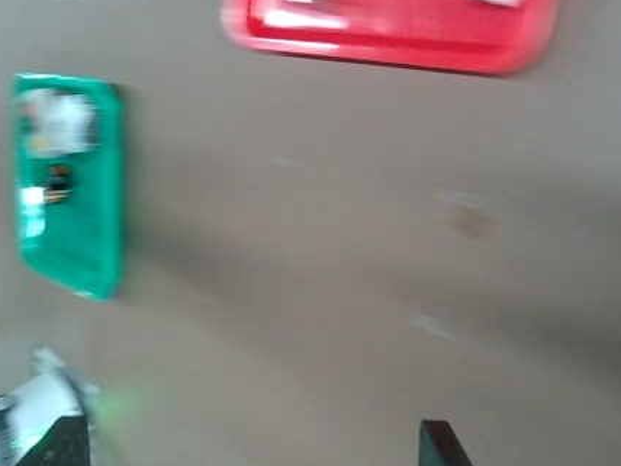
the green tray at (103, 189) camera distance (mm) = 827
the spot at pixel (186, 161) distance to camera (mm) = 742
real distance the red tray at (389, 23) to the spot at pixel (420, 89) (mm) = 69
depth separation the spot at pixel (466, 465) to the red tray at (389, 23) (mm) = 408
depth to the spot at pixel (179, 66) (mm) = 719
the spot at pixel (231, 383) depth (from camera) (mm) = 760
